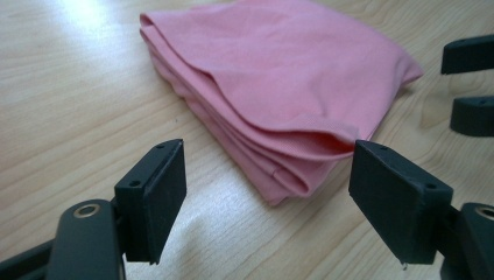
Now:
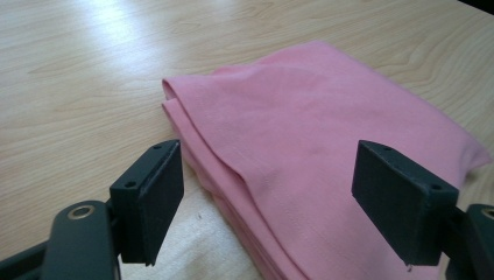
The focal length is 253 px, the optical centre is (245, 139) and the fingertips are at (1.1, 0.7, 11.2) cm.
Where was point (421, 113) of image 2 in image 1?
[365, 35]
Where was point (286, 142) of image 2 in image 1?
[250, 59]
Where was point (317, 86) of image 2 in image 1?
[280, 21]
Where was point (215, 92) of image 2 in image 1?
[188, 22]
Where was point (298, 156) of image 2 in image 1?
[261, 67]
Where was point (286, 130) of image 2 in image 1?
[251, 50]
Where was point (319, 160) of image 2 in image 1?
[279, 70]
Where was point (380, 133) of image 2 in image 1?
[330, 51]
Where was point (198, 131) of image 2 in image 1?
[173, 49]
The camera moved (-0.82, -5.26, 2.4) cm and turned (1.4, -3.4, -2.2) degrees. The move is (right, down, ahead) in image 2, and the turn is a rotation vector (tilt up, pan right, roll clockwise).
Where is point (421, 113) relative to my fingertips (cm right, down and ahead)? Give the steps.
In image 1: (365, 35)
Lens distortion: small
Without the rotation = (365, 35) rotated by (-1.4, 3.4, 2.2) degrees = (387, 44)
Shift in y = 44 - 113 = -69 px
Pixels from centre = 44 - 139 = -95 px
Depth = (focal length * move down - pixels from centre * move ahead) / shift = (253 * (-5.26) - (-95) * 2.4) / (-69) = (-1330.78 - (-228)) / (-69) = -1102.78 / (-69) = 16.0 cm
Right of the camera = (x - centre x) * depth / focal length = (421 - 245) * 16.0 / 253 = 11.1 cm
Down from the camera = (y - centre y) * depth / focal length = (113 - 139) * 16.0 / 253 = -1.6 cm
Offset = (right, down, depth) - fingertips = (11.1, -1.6, 16.0) - (1.1, 0.7, 11.2) = (10.0, -2.3, 4.8) cm
Is that point where the fingertips would close? no
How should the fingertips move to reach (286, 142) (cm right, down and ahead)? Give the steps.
In image 1: (250, 59)
Lens distortion: small
Without the rotation = (250, 59) rotated by (-1.4, 3.4, 2.2) degrees = (268, 66)
Shift in y = 66 - 142 = -76 px
Pixels from centre = 66 - 139 = -73 px
Depth = (focal length * move down - pixels from centre * move ahead) / shift = (253 * (-5.26) - (-73) * 2.4) / (-76) = (-1330.78 - (-175.2)) / (-76) = -1155.58 / (-76) = 15.2 cm
Right of the camera = (x - centre x) * depth / focal length = (286 - 245) * 15.2 / 253 = 2.5 cm
Down from the camera = (y - centre y) * depth / focal length = (142 - 139) * 15.2 / 253 = 0.2 cm
Offset = (right, down, depth) - fingertips = (2.5, 0.2, 15.2) - (1.1, 0.7, 11.2) = (1.4, -0.5, 4.0) cm
Is that point where the fingertips would close? no
